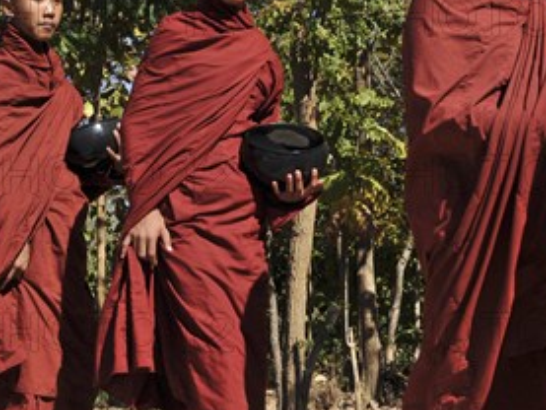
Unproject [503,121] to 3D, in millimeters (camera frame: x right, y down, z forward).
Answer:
(624, -227, 3842)

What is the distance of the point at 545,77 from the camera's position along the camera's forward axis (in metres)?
3.91

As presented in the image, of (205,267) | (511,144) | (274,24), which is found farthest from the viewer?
(274,24)

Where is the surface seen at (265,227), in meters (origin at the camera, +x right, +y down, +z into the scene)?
(-0.03, 0.08, 4.86)

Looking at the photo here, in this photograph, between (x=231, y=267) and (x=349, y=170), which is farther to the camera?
(x=349, y=170)

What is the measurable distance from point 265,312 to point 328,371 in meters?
5.99

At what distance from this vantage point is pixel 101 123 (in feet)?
16.7

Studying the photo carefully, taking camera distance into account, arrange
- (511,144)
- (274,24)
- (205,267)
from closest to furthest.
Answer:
(511,144) < (205,267) < (274,24)

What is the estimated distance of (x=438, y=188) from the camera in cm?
399

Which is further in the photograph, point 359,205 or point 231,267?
point 359,205

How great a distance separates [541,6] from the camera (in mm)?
4107

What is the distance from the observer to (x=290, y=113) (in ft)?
32.3

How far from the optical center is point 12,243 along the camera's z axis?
495 centimetres

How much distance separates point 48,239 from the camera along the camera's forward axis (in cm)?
504

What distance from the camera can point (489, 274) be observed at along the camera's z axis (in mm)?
3890

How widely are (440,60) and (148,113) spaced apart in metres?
1.15

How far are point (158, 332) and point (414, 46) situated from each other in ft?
4.24

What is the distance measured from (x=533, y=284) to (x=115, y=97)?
5.09m

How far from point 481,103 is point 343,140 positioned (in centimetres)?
432

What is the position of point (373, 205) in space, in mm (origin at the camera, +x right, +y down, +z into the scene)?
(574, 6, 8041)

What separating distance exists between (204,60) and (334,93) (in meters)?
3.55

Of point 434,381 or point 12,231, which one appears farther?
point 12,231

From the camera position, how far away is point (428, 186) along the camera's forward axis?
401 cm
